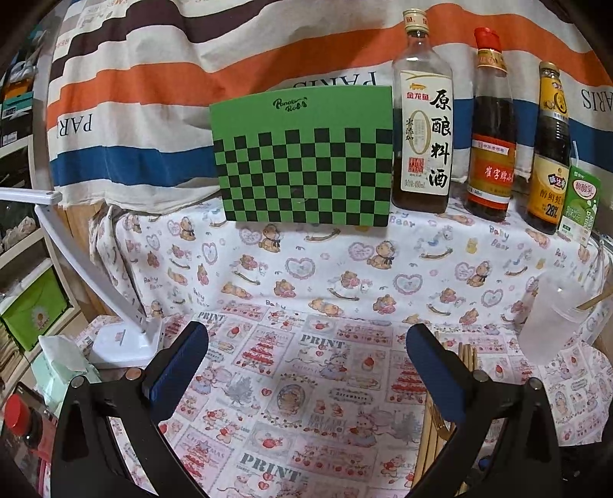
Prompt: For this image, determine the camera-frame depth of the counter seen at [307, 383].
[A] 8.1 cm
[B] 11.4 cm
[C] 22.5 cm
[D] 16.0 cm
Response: C

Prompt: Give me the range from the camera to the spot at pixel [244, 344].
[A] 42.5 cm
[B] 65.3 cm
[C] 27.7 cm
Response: C

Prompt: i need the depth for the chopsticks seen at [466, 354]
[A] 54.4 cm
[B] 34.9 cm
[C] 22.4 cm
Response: C

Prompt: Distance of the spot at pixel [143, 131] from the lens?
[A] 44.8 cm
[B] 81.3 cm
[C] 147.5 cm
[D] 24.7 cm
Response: D

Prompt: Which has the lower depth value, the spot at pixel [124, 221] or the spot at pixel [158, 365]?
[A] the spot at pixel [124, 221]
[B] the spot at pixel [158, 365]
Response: B

